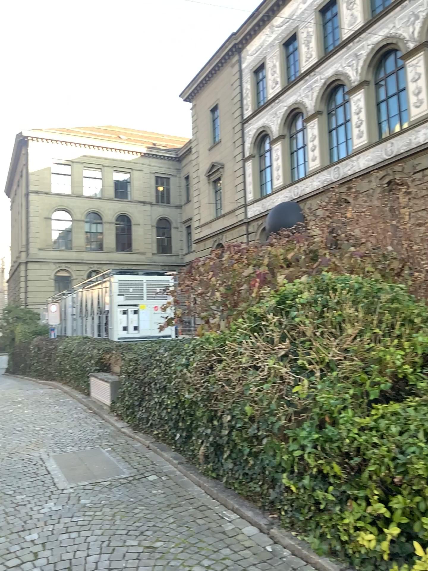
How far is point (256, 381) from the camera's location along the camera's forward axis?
4.22m

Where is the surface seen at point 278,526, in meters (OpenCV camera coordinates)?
(0.50, 1.88, 3.60)

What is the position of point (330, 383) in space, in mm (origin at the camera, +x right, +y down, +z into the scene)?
(872, 779, 3539)

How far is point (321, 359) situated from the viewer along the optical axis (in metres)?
3.81

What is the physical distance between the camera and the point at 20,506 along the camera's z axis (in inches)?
168

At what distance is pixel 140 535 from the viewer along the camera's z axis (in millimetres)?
3643

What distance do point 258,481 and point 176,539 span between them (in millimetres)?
822

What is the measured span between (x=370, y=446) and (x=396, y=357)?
69 centimetres

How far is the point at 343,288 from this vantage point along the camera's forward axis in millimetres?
4121

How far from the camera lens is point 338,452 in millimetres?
3195

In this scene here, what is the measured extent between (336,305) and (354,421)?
42.8 inches

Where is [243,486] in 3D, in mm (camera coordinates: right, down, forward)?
(263, 1821, 4172)

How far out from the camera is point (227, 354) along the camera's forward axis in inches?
186

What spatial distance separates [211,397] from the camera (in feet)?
16.3

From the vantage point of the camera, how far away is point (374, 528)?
9.45 feet
